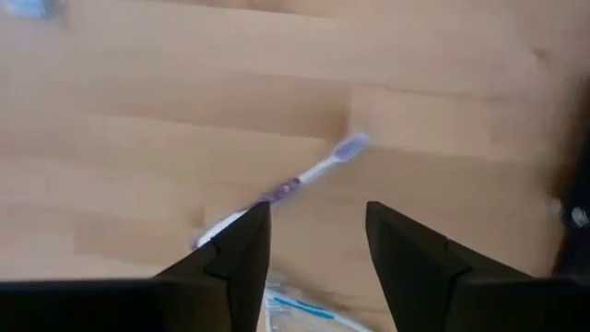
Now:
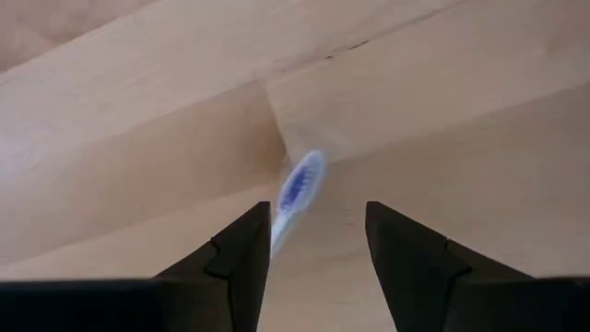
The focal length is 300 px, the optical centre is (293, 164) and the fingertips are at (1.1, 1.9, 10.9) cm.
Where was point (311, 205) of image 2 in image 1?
[349, 161]
